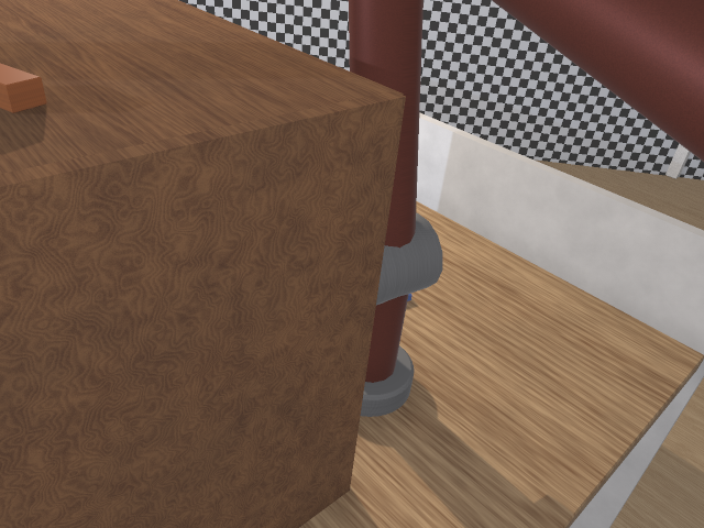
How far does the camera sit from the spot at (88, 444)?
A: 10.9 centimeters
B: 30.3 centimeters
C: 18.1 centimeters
B: 30.3 centimeters
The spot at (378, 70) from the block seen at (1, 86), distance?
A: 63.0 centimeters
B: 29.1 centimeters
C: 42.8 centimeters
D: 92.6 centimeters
B: 29.1 centimeters
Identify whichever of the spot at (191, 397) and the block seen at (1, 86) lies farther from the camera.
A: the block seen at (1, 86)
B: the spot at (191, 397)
B: the spot at (191, 397)
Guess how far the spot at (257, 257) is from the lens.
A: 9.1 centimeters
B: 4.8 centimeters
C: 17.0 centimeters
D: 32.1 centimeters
D: 32.1 centimeters
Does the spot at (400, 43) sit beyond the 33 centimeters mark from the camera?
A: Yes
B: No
A: Yes
